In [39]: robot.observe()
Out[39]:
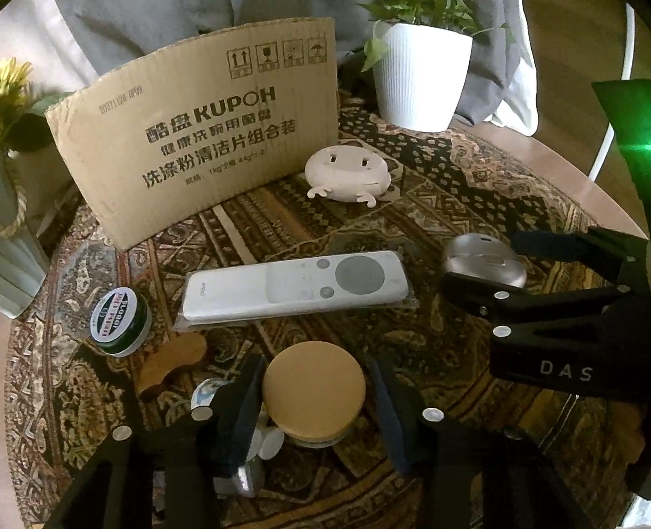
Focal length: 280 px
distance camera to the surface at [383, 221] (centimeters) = 21.6
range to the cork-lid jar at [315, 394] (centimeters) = 9.4
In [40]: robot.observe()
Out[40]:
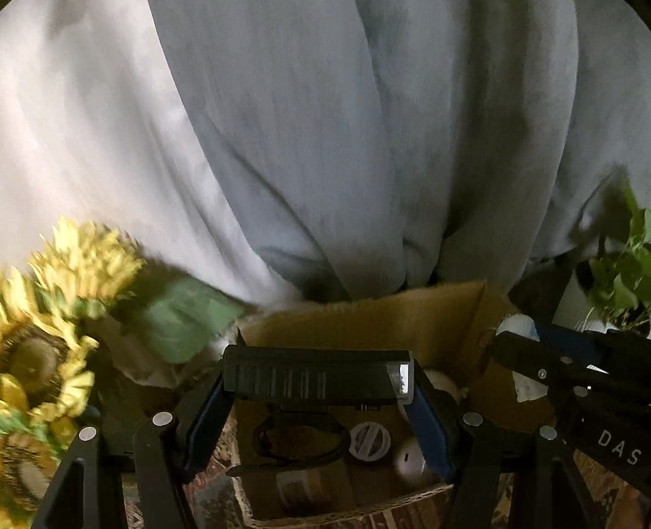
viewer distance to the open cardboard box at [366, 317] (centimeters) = 22.1
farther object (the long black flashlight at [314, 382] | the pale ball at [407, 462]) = pale ball
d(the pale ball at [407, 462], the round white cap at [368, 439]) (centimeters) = 4.6
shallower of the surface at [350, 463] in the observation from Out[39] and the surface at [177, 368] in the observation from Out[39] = surface at [350, 463] in the observation from Out[39]
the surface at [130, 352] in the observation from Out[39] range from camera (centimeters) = 14.4
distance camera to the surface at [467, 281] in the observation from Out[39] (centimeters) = 13.3
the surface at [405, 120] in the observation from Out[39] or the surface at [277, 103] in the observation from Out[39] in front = surface at [277, 103] in the observation from Out[39]
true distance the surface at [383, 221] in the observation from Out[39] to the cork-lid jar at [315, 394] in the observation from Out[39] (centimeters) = 15.4
